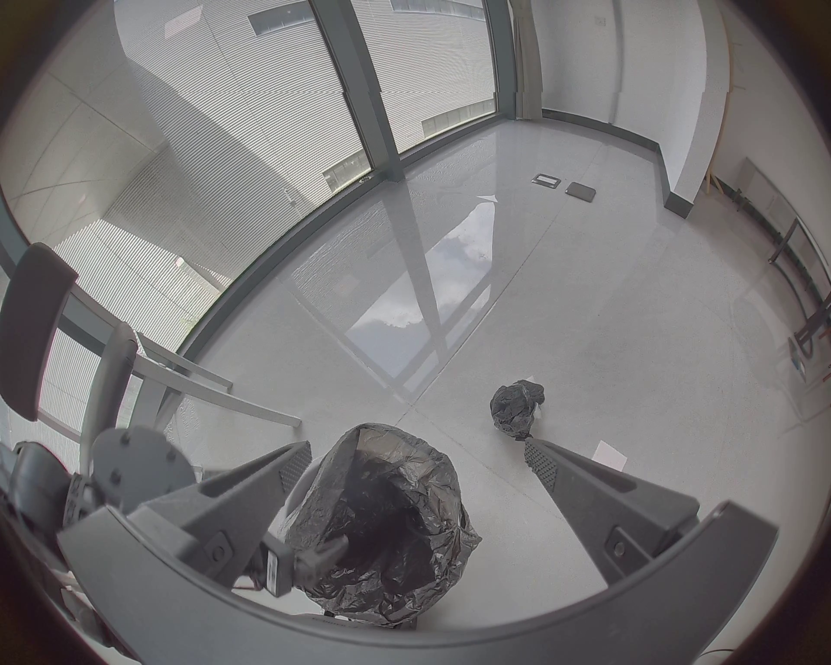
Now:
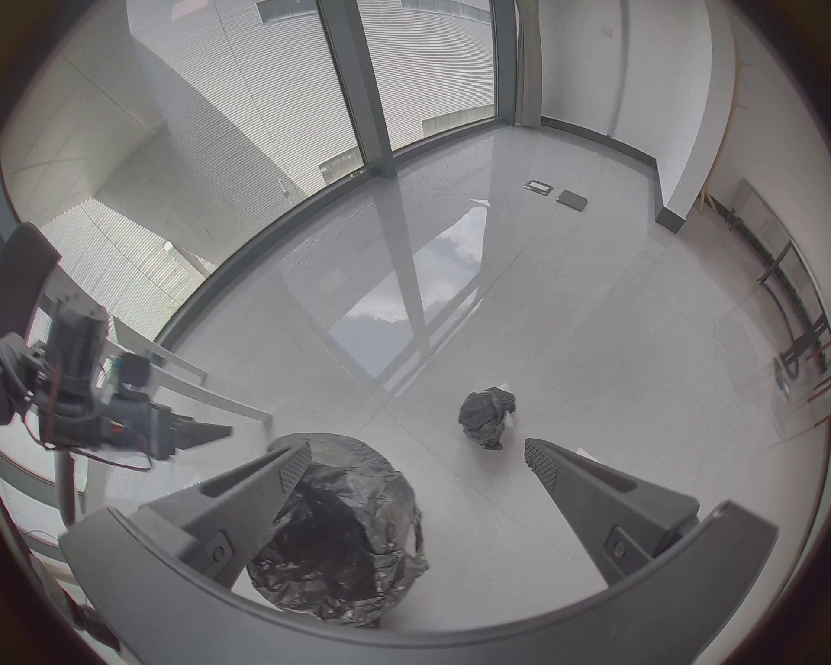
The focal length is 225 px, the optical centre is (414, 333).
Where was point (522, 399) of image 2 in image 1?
[548, 391]
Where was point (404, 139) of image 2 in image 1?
[406, 141]
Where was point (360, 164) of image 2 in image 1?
[366, 169]
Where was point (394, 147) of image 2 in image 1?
[399, 149]
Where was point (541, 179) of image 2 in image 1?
[548, 172]
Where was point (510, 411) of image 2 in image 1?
[539, 402]
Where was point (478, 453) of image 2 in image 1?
[509, 446]
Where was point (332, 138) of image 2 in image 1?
[335, 145]
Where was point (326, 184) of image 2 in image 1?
[334, 191]
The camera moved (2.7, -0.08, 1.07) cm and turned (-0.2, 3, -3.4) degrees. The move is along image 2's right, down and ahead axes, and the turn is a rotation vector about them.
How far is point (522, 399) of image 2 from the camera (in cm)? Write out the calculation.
Match in image 1: (548, 391)
Lens distortion: too large to triangulate
Estimated depth ~ 45.1 cm
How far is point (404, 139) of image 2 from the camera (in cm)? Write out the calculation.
Match in image 1: (406, 141)
Lens distortion: too large to triangulate
Estimated depth ~ 107.9 cm
